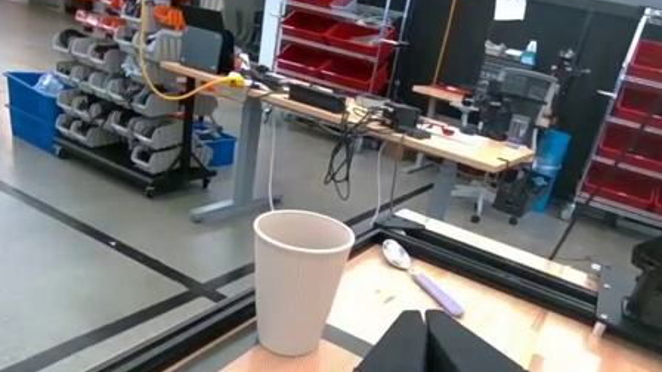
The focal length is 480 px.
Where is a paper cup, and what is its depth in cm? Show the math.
Position in the image: (300, 282)
Endpoints: (304, 211), (304, 353)
Size in the image = 353 - 211 = 142 px
True size ≈ 12.3 cm
Distance = focal length * true size / size in the image = 480 * 12.3 / 142 = 41.6 cm
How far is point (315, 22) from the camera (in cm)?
458.4
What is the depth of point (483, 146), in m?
2.057
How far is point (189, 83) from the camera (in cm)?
260.3
